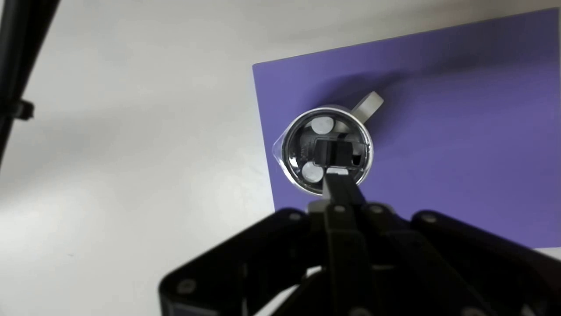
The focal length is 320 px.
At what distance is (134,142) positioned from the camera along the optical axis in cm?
44.6

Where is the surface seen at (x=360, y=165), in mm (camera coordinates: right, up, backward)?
(73, -6, -304)

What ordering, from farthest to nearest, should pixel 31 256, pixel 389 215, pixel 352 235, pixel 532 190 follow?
pixel 31 256
pixel 532 190
pixel 389 215
pixel 352 235

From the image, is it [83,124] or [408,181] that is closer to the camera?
[408,181]

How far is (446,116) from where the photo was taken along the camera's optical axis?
0.367m

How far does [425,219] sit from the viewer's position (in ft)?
0.392

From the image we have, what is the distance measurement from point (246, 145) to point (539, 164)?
340 mm

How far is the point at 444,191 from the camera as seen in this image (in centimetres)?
38.3

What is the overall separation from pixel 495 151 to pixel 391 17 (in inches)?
7.54

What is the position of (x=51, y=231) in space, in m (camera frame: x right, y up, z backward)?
(-0.361, -0.113, -0.504)

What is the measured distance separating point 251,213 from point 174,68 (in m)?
0.215

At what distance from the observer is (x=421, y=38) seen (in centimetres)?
35.6

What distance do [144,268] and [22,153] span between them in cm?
25.2

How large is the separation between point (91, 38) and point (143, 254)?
31.1 centimetres

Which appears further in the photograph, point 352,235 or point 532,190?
point 532,190

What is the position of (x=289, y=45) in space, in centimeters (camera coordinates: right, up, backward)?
(0.8, 13.6, -38.4)

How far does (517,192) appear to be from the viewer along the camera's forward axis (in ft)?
1.210

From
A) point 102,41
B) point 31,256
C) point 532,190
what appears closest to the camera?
point 532,190

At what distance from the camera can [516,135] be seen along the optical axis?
1.173 ft

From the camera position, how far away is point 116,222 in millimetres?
478

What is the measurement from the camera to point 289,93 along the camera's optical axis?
1.295 feet

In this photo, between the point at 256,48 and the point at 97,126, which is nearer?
the point at 256,48

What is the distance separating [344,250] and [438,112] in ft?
1.072
